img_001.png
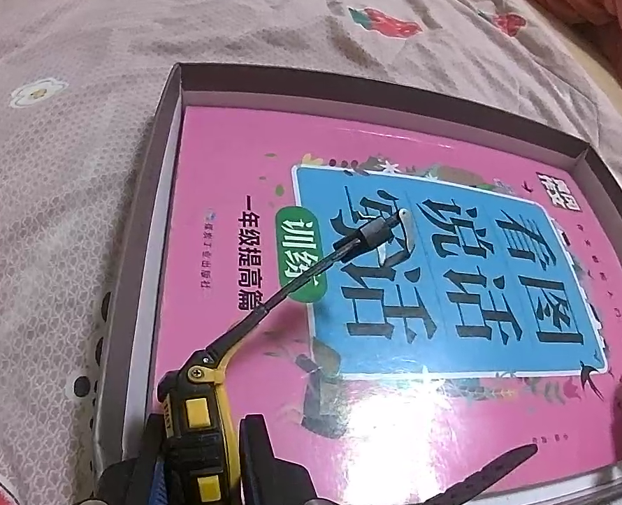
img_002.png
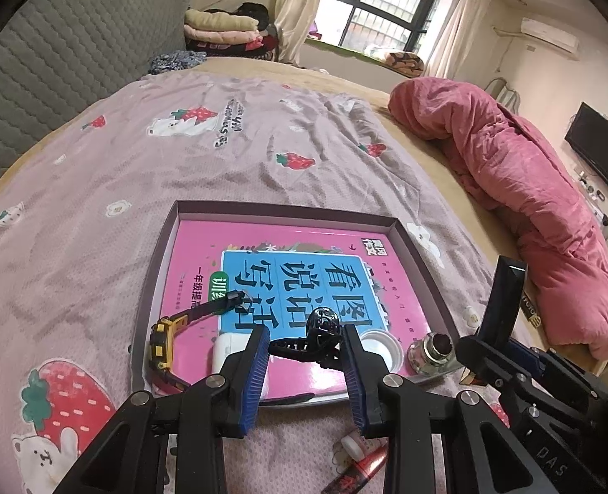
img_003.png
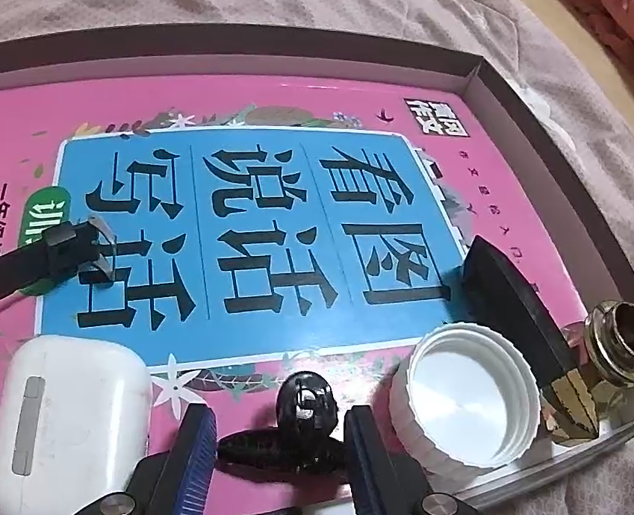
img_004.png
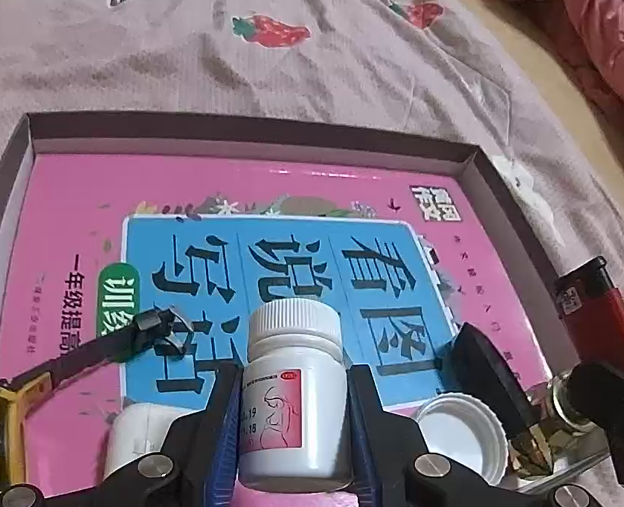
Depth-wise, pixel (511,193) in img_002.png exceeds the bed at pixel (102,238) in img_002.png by 233 mm.
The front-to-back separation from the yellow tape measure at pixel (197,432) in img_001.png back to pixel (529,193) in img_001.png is 173 mm.
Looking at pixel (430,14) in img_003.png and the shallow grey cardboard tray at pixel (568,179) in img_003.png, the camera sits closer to the shallow grey cardboard tray at pixel (568,179) in img_003.png.
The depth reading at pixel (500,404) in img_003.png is 142 mm.
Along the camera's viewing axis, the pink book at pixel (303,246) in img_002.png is 313 mm out.
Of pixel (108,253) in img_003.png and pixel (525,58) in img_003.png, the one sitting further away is pixel (525,58) in img_003.png.
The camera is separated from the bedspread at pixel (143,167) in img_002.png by 341 mm.
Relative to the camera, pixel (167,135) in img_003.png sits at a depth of 194 mm.
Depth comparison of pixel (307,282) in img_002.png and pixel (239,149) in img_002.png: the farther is pixel (239,149) in img_002.png.
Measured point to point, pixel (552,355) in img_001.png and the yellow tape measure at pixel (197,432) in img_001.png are 174 mm apart.
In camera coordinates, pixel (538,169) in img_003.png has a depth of 226 mm.
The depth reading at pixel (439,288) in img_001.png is 190 mm.
